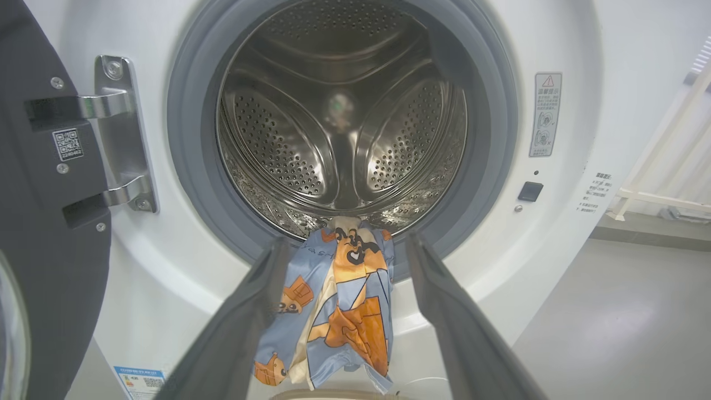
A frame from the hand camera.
<question>How far from pixel (550, 228) is pixel (329, 135)?
1: 0.714 m 2: 0.277 m 3: 0.445 m</question>
<answer>3</answer>
<question>Camera distance of pixel (62, 264)?
1: 0.191 m 2: 0.302 m</question>
<answer>1</answer>
<question>At what distance from the camera does pixel (550, 228) appear?
1: 0.144 m 2: 0.032 m 3: 0.068 m 4: 0.306 m</question>
<answer>4</answer>
<question>How much distance separates the camera from pixel (298, 153)?
1: 0.616 m 2: 2.566 m 3: 1.258 m 4: 5.234 m</question>
<answer>1</answer>
<question>What's the 3D distance pixel (72, 60) to pixel (497, 173)?
1: 1.371 m 2: 0.896 m 3: 0.383 m 4: 0.586 m</question>
<answer>3</answer>
